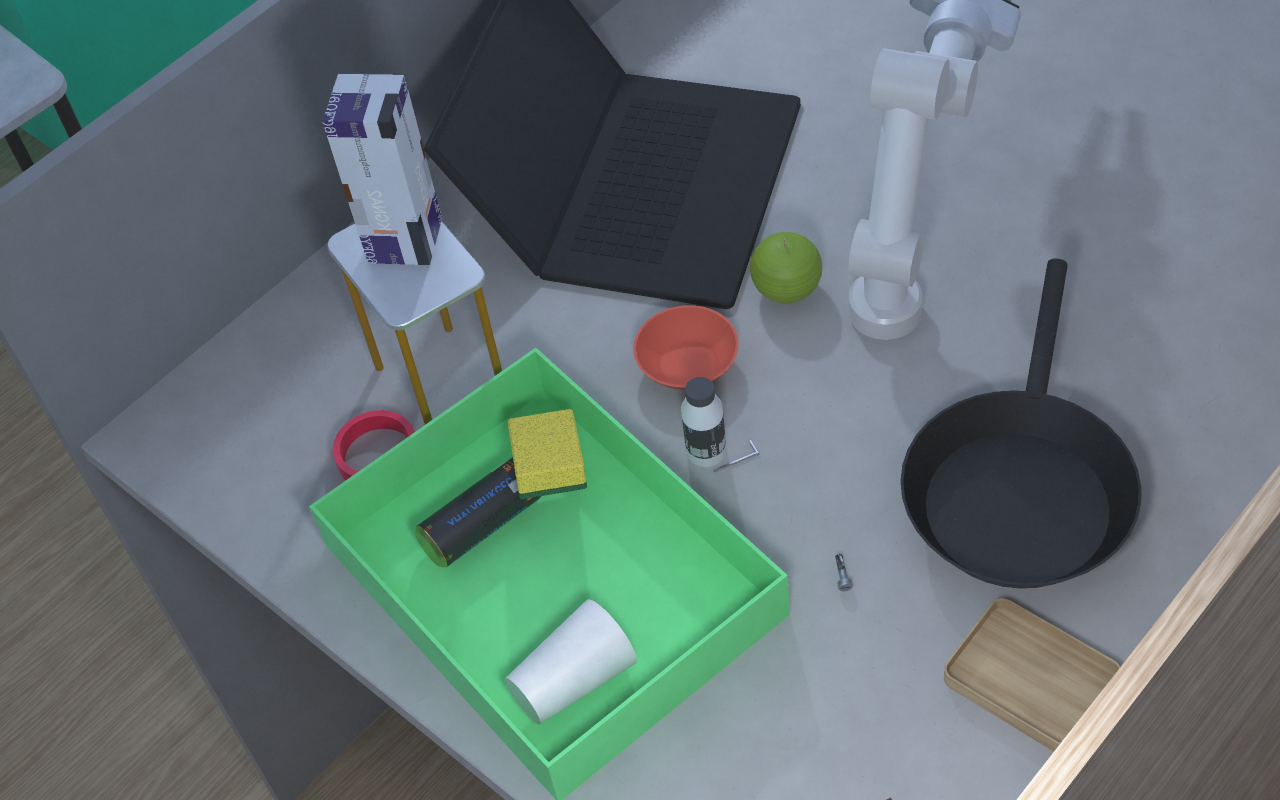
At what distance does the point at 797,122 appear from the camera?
7.303ft

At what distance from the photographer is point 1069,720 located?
1.699m

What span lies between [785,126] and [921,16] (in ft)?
0.891

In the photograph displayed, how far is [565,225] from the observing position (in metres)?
2.140

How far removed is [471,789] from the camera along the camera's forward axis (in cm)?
275.4

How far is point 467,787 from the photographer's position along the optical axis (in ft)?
9.045

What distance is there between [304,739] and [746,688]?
1.155m

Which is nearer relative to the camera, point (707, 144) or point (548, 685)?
point (548, 685)

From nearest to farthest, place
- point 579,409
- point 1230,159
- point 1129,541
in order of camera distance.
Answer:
point 1129,541 → point 579,409 → point 1230,159

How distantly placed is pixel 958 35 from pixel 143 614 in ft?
5.703

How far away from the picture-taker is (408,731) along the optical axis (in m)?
2.825

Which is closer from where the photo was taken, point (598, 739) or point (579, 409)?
point (598, 739)

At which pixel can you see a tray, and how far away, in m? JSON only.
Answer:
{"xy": [1028, 672], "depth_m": 1.734}

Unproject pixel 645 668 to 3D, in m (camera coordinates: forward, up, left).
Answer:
(1.776, -0.266, -0.005)

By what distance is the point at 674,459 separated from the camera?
1.931 m

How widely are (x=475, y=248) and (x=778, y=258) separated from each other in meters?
0.384

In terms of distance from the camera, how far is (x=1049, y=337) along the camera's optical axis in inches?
75.30

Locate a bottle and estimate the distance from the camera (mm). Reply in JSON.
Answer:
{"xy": [703, 423], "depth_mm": 1860}

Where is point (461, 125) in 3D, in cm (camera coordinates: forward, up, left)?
(202.3, 31.0, 20.2)
